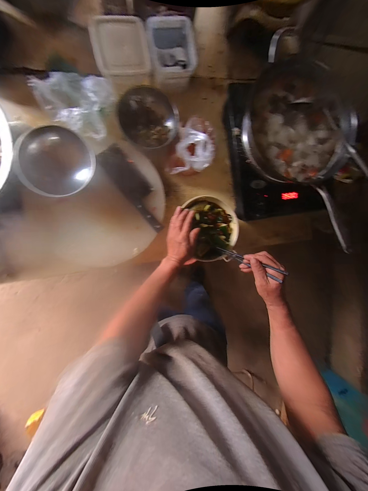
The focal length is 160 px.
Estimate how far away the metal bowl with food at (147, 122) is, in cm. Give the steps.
Endpoints: (146, 85), (146, 150)
Real size ≈ 19.5 cm
Size in the image = 150 − 85 = 65 px
Depth = focal length × real size ÷ size in the image = 160 × 19.5 ÷ 65 = 48.0 cm
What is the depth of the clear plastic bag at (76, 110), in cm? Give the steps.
Endpoints: (32, 94), (114, 94)
Real size ≈ 22.2 cm
Size in the image = 114 − 32 = 82 px
Depth = focal length × real size ÷ size in the image = 160 × 22.2 ÷ 82 = 43.3 cm
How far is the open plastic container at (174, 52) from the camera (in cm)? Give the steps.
Endpoints: (166, 15), (179, 90)
Real size ≈ 21.6 cm
Size in the image = √((179 − 166)² + (90 − 15)²) = 76 px
Depth = focal length × real size ÷ size in the image = 160 × 21.6 ÷ 76 = 45.5 cm
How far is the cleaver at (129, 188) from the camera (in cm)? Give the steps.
Endpoints: (102, 151), (162, 227)
Real size ≈ 29.6 cm
Size in the image = √((162 − 102)² + (227 − 151)²) = 97 px
Depth = focal length × real size ÷ size in the image = 160 × 29.6 ÷ 97 = 48.8 cm
